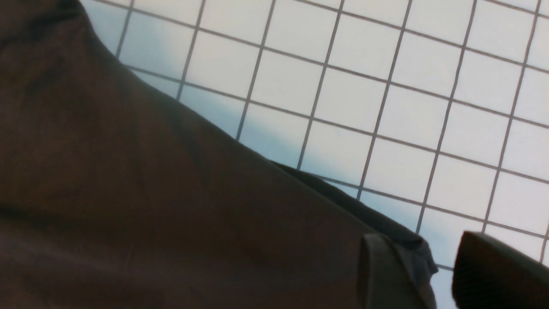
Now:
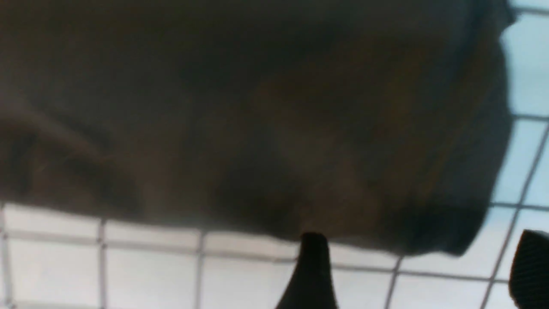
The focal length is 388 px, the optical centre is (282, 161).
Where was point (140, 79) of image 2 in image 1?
[242, 267]
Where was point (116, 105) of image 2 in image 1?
[223, 280]
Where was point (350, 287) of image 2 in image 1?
out of view
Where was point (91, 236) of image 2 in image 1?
out of view
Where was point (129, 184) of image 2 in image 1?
out of view
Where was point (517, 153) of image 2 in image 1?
out of view
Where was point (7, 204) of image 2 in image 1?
out of view
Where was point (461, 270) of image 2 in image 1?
out of view
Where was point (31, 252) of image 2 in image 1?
out of view
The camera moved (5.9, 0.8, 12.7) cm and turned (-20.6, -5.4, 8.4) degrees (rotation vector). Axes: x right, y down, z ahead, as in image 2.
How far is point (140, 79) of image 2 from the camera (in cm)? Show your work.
In image 1: (242, 267)
Lens distortion: small
Without the rotation = (242, 267) rotated by (20.6, 5.4, -8.4) degrees = (285, 127)
Disparity in x = 285 - 140 = 145 px
Pixels from centre = 285 - 282 = 3 px
Depth = (focal length * move right - pixels from centre * move ahead) / disparity = (388 * 5.9 - 3 * 12.7) / 145 = (2289.2 - 38.1) / 145 = 2251.1 / 145 = 15.5 cm
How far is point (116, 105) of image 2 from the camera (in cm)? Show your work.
In image 1: (223, 280)
Lens distortion: small
Without the rotation = (223, 280) rotated by (20.6, 5.4, -8.4) degrees = (269, 141)
Disparity in x = 269 - 116 = 153 px
Pixels from centre = 269 - 282 = -13 px
Depth = (focal length * move right - pixels from centre * move ahead) / disparity = (388 * 5.9 - (-13) * 12.7) / 153 = (2289.2 - (-165.1)) / 153 = 2454.3 / 153 = 16.0 cm
